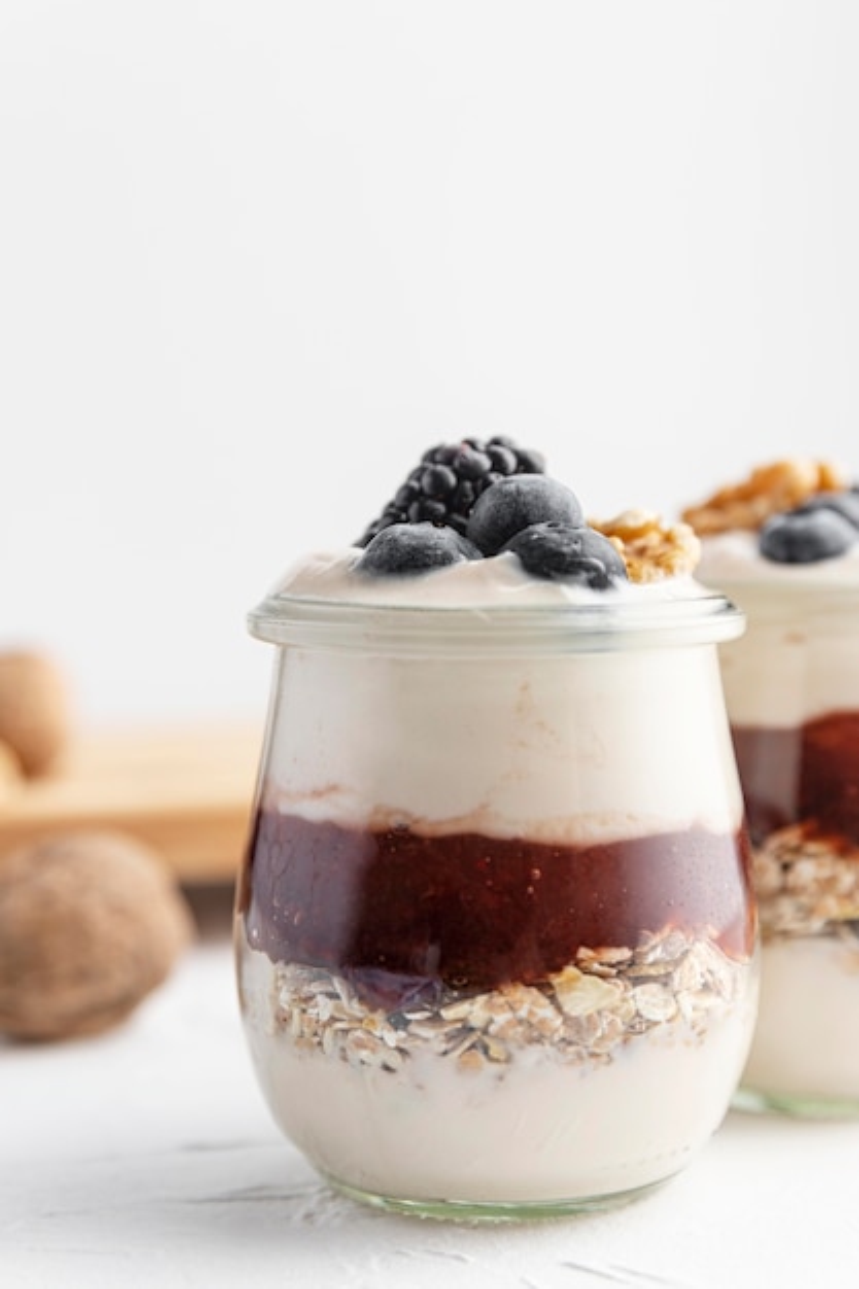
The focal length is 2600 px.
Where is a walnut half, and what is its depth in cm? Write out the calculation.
Position in the image: (765, 495)
Endpoints: (686, 521), (837, 468)
Size in the image = sqrt((837 - 686)**2 + (521 - 468)**2) = 160 px
Physical size ~ 2.5 cm
Distance = focal length * physical size / size in the image = 2600 * 2.5 / 160 = 40.6 cm
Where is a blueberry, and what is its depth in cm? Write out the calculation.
Position in the image: (415, 548)
Endpoints: (361, 554), (474, 546)
Size in the image = sqrt((474 - 361)**2 + (554 - 546)**2) = 113 px
Physical size ~ 1.5 cm
Distance = focal length * physical size / size in the image = 2600 * 1.5 / 113 = 34.5 cm
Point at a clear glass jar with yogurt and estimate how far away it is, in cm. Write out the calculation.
Position in the image: (495, 890)
Endpoints: (489, 563), (501, 1217)
Size in the image = sqrt((501 - 489)**2 + (1217 - 563)**2) = 654 px
Physical size ~ 8.7 cm
Distance = focal length * physical size / size in the image = 2600 * 8.7 / 654 = 34.6 cm
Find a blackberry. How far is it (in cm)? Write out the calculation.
Position in the image: (454, 482)
Endpoints: (357, 542), (524, 447)
Size in the image = sqrt((524 - 357)**2 + (542 - 447)**2) = 192 px
Physical size ~ 2.7 cm
Distance = focal length * physical size / size in the image = 2600 * 2.7 / 192 = 36.6 cm
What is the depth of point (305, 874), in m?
0.35
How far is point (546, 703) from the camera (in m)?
0.34
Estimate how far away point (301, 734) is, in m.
0.35
